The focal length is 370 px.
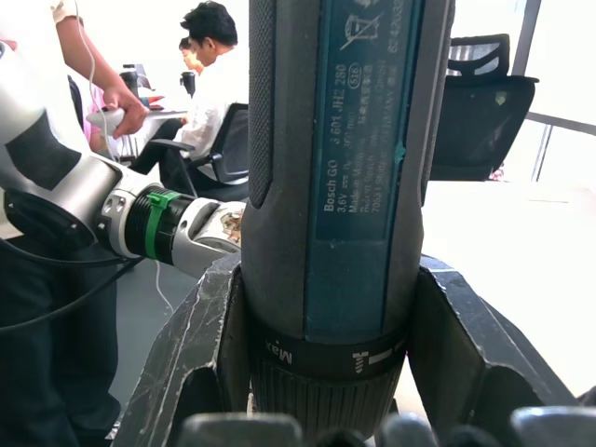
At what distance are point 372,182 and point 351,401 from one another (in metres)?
0.047

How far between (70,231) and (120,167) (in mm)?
61

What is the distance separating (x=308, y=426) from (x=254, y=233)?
0.151ft

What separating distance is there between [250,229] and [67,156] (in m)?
0.261

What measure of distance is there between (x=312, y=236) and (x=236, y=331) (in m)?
0.023

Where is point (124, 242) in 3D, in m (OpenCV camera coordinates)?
(-0.133, 0.017, 0.275)

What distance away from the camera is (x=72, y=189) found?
266 millimetres

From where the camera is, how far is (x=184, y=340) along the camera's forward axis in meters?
0.060

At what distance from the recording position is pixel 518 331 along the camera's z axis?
0.062 m

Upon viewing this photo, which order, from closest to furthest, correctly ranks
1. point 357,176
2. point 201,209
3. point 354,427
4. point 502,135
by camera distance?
point 357,176 < point 354,427 < point 201,209 < point 502,135

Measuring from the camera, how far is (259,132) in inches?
2.52

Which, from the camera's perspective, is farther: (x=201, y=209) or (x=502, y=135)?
(x=502, y=135)

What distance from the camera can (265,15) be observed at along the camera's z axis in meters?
0.060

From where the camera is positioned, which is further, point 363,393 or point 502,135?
point 502,135

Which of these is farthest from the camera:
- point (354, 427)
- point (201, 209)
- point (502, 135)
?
point (502, 135)

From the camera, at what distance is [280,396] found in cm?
8.0

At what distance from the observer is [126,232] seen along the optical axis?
0.272 meters

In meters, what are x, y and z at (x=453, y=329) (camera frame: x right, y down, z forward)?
(0.026, 0.019, 0.062)

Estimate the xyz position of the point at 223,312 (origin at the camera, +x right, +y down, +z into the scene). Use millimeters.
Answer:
(-13, 16, 64)

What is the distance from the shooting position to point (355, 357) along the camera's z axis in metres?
0.072

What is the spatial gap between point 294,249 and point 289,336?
0.061ft

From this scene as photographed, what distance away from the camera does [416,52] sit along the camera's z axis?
57 mm
